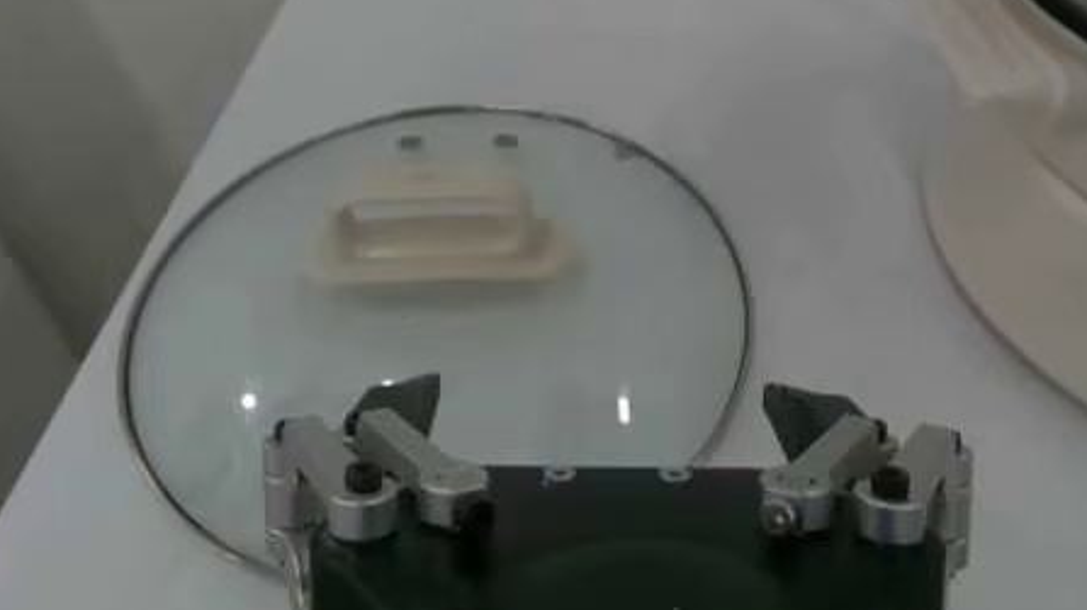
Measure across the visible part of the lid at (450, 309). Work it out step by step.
True span: about 27.9 cm
Opposite edges: (119, 388), (729, 244)
Span in pixels = sqrt((729 - 119)^2 + (388 - 244)^2) = 627 px
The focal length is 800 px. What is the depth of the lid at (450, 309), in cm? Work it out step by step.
Depth = focal length * true span / span in pixels = 800 * 27.9 / 627 = 35.6 cm
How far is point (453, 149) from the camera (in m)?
0.437
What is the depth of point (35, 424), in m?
0.695
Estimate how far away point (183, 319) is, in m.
0.357
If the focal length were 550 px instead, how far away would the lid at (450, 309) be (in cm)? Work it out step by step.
Depth = focal length * true span / span in pixels = 550 * 27.9 / 627 = 24.5 cm
